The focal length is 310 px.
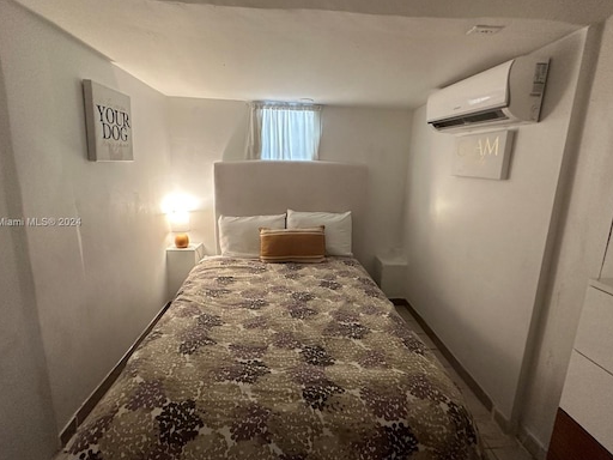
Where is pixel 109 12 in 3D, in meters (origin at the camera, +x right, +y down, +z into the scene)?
(-0.82, -0.90, 1.26)

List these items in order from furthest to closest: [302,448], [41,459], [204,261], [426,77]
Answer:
1. [204,261]
2. [426,77]
3. [41,459]
4. [302,448]

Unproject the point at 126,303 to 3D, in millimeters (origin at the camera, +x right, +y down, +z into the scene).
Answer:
(-1274, 519, 2208)

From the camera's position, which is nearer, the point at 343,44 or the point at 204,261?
the point at 343,44

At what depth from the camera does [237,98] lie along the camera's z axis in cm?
291

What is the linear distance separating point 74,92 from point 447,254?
2.59 m

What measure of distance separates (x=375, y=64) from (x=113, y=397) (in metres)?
2.03

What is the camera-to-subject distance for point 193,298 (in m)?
1.88

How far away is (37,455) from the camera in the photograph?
4.71 feet

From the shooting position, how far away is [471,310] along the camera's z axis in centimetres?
204

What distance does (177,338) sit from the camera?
146cm

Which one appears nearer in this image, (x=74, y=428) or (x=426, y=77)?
(x=74, y=428)

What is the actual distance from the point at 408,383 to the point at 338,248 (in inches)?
64.4

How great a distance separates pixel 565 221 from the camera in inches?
55.4

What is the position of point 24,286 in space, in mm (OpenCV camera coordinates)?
(-1193, 239, 1325)

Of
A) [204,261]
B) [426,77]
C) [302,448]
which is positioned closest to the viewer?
[302,448]

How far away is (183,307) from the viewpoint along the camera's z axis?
1766mm

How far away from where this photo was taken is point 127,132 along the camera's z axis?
2097 millimetres

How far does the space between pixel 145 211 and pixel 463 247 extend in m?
2.48

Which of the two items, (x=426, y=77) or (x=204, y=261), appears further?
(x=204, y=261)

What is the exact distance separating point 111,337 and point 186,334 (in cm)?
89

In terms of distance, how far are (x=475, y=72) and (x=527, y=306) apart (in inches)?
56.0

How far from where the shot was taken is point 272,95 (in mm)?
2695
